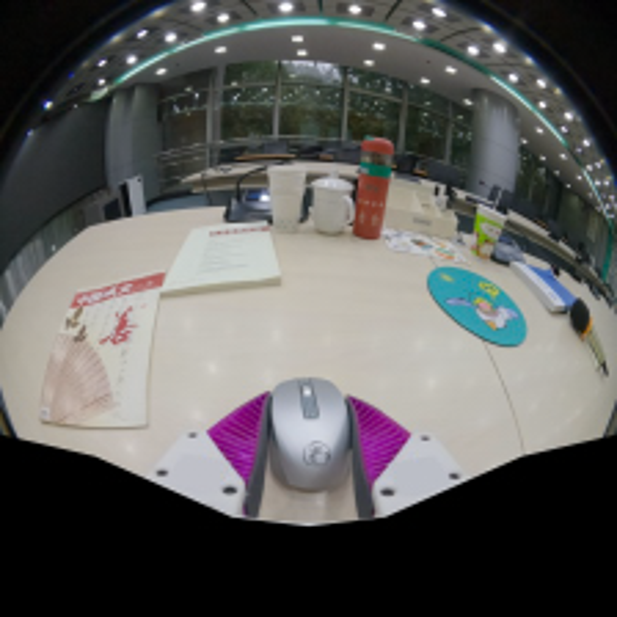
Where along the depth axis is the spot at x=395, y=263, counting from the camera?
approximately 0.424 m

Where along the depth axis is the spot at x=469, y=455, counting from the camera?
approximately 0.149 m

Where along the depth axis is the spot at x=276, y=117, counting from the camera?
approximately 3.681 m

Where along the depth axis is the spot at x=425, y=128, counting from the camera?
approximately 3.781 m

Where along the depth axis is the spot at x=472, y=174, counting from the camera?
approximately 2.961 m

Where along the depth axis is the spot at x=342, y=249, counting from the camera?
approximately 0.452 m

